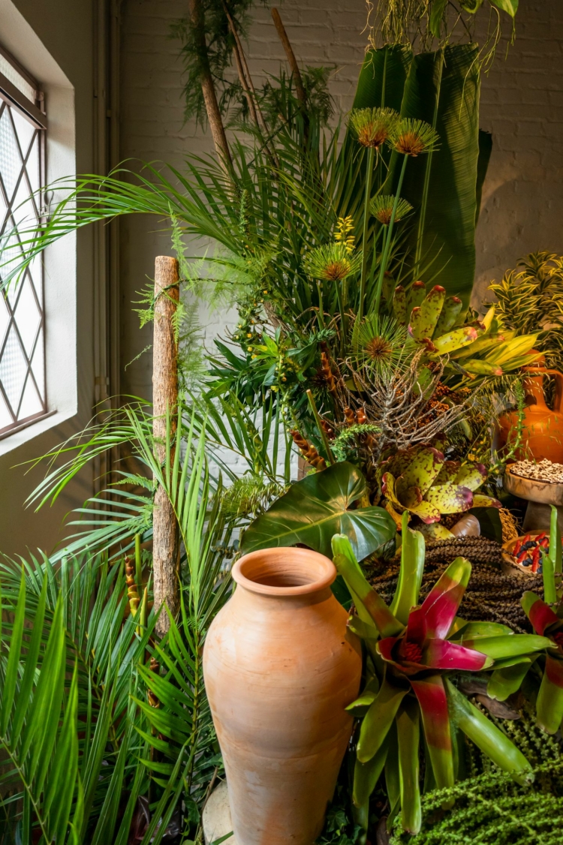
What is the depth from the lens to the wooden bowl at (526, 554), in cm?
117.9
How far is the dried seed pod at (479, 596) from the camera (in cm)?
101.8
